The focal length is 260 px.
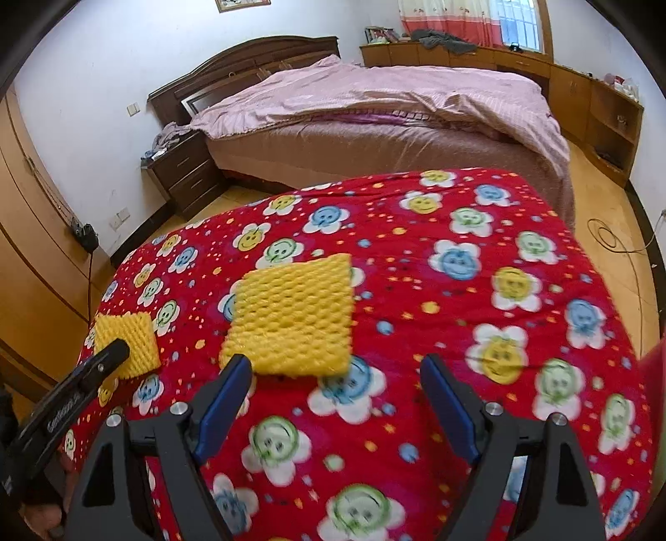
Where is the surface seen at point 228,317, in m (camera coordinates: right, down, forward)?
(-0.078, 0.021, 0.177)

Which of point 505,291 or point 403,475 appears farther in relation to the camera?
point 505,291

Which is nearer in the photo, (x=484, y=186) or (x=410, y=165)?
(x=484, y=186)

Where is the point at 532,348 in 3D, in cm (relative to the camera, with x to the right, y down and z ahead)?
(11.4, 3.4, 11.1)

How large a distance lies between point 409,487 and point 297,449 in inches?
2.35

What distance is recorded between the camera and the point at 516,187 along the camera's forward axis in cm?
19.9

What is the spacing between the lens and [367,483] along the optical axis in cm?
9.5

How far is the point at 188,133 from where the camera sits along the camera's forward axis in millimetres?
1244

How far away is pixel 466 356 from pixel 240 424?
0.434 feet

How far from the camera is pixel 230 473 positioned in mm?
107

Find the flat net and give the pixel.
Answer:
(291, 316)

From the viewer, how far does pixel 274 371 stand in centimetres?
12.8

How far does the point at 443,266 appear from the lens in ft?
0.532

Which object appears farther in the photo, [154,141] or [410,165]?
[154,141]

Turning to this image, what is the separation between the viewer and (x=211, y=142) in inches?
50.45

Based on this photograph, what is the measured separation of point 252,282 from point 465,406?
0.141 meters

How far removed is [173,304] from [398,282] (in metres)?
0.196

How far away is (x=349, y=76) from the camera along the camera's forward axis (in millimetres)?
1316
